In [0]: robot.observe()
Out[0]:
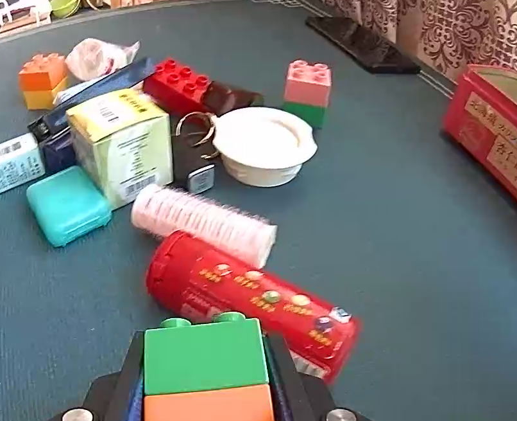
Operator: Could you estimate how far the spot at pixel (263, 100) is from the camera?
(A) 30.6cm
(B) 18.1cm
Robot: A
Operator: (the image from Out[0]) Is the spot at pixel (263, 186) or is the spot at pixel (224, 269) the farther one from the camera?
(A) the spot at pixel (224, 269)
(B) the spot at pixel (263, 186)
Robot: B
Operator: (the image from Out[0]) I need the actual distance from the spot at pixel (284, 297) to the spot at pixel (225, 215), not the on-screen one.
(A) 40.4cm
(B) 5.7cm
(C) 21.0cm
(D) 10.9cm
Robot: B
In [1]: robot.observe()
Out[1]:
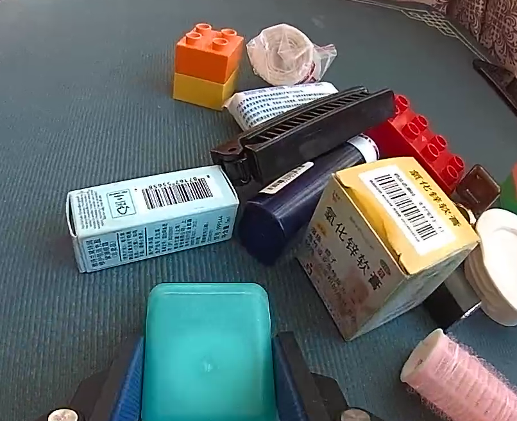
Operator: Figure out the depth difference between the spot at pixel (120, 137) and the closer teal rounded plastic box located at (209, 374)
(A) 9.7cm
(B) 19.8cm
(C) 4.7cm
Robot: A
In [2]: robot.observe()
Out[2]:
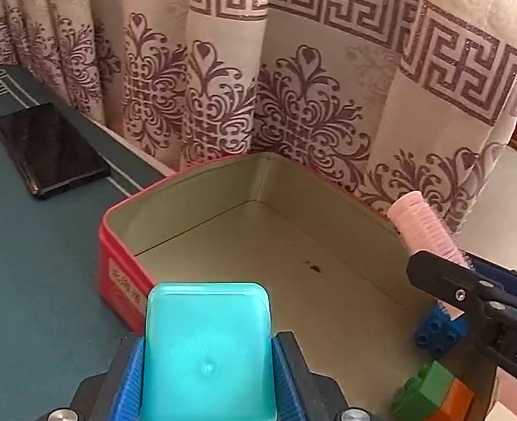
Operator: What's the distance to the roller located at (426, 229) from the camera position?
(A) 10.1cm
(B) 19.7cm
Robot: B
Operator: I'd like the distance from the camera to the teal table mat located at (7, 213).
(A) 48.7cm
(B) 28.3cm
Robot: B
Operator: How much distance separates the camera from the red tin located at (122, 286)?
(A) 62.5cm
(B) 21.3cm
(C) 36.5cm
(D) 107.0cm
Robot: B
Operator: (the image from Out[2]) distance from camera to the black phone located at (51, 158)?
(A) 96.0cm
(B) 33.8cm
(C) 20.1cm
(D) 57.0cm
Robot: B
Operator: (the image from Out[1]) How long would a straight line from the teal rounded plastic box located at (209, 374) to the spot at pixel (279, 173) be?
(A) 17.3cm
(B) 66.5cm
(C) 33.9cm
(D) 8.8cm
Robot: D
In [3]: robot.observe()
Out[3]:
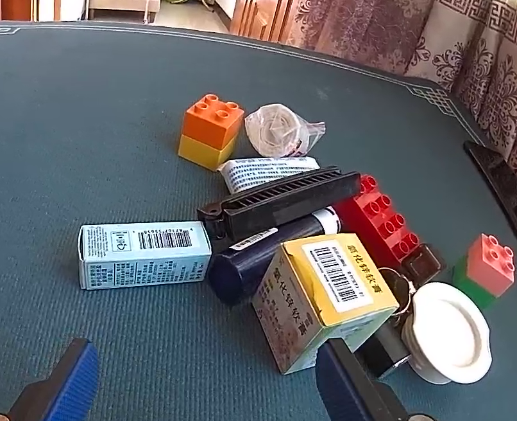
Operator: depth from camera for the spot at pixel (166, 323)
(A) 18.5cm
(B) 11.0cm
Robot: A
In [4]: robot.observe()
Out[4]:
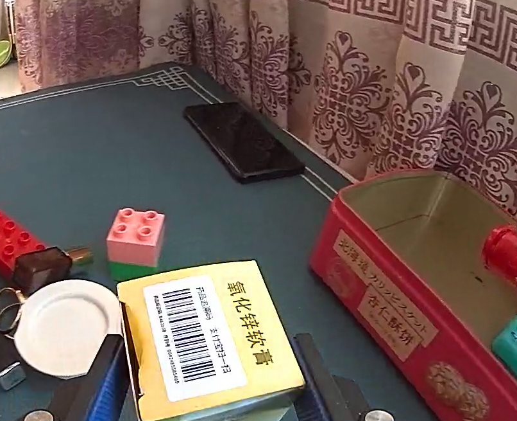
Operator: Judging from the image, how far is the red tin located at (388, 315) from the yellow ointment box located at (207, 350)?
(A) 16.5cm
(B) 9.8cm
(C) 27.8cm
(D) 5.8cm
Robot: A
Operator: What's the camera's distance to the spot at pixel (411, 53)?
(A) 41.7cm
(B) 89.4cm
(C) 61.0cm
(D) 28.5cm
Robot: D
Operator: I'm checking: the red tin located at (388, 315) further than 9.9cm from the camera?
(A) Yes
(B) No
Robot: A
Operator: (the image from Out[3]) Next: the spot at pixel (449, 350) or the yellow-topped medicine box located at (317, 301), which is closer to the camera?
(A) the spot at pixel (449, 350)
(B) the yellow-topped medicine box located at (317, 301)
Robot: B
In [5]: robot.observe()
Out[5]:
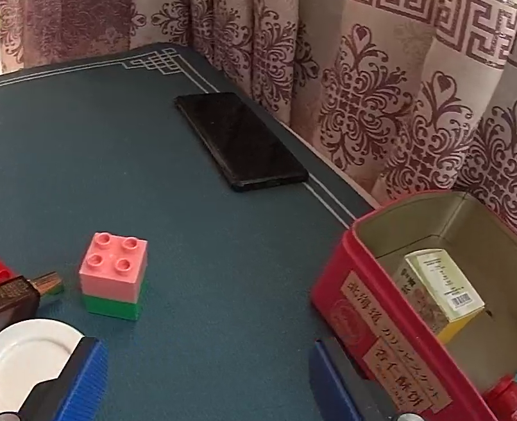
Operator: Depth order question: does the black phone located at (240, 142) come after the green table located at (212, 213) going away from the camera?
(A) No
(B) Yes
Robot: B
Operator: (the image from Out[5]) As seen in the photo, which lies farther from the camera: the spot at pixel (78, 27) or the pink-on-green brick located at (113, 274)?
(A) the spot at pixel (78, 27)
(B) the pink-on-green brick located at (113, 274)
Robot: A
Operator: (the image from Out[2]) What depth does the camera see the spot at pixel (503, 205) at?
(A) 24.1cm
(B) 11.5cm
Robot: A
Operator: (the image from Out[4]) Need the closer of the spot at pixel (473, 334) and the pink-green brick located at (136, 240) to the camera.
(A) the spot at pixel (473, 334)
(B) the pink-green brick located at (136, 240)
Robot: A
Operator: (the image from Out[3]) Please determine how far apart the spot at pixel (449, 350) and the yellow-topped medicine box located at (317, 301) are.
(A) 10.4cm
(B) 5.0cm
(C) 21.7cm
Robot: A
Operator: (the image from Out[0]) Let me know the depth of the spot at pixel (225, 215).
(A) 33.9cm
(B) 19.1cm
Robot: B
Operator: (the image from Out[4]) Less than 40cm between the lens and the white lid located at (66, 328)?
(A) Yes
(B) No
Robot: A
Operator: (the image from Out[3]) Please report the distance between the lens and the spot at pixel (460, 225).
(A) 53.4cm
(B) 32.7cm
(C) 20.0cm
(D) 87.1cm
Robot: B
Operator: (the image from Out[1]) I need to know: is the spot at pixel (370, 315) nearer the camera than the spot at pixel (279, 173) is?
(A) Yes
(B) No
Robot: A
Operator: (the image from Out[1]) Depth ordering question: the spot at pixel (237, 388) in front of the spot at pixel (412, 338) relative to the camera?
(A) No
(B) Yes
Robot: B
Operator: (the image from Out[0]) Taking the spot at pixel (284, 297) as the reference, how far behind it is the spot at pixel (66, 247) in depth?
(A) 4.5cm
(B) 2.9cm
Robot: A
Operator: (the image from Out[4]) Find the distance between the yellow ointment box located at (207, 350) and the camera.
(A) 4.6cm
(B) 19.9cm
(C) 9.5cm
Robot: C
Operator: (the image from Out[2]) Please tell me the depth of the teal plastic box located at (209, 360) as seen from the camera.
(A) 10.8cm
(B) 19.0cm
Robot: A
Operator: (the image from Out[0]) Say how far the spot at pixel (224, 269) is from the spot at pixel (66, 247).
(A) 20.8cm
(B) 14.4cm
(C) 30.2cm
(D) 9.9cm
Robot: D
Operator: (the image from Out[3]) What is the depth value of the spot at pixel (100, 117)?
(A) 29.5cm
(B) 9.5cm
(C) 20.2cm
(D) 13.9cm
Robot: A
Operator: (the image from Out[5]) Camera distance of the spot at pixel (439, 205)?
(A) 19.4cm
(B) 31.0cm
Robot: B
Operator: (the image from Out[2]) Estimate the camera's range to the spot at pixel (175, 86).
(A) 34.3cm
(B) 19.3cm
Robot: A
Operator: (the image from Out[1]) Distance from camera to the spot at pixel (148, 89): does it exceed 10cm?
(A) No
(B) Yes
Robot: B
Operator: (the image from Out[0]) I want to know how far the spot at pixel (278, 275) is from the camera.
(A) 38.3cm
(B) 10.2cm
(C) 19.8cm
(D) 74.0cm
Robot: C
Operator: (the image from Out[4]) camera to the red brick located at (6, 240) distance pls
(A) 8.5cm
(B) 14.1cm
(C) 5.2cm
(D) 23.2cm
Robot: D
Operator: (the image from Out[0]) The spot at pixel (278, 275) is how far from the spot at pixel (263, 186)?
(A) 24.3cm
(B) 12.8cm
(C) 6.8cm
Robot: C
